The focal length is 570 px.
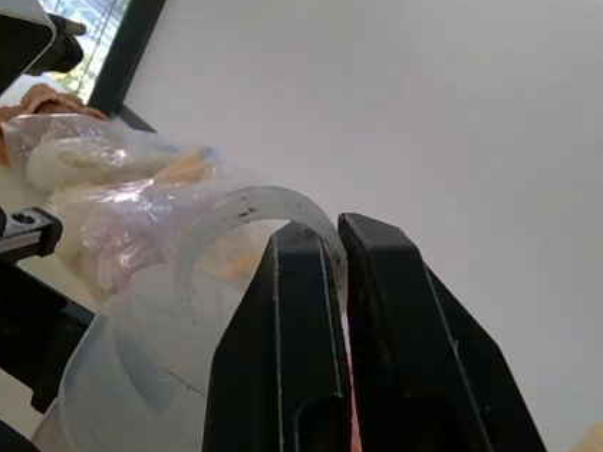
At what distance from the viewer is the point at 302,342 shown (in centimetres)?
6.5

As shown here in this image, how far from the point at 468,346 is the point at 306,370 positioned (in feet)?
0.07

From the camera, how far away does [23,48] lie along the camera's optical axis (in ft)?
0.38

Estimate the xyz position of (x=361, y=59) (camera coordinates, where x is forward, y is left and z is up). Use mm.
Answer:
(669, -69, 196)

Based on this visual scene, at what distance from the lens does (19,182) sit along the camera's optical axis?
48.1 centimetres

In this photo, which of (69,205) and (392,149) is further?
(392,149)

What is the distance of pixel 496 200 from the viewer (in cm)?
58.3

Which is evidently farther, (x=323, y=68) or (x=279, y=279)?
(x=323, y=68)

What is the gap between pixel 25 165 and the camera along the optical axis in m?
0.47

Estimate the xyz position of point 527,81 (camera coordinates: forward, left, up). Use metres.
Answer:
(0.576, -0.222, 0.144)

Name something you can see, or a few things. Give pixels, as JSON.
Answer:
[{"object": "clear plunger ring", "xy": [249, 214]}]

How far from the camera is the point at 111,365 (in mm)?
119

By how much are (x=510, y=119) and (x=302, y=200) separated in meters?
0.54

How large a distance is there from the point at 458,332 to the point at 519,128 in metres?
0.56

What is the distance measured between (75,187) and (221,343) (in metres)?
0.44

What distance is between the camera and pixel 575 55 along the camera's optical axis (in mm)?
556

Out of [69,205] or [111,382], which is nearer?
[111,382]

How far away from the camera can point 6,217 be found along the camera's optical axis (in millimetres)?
146
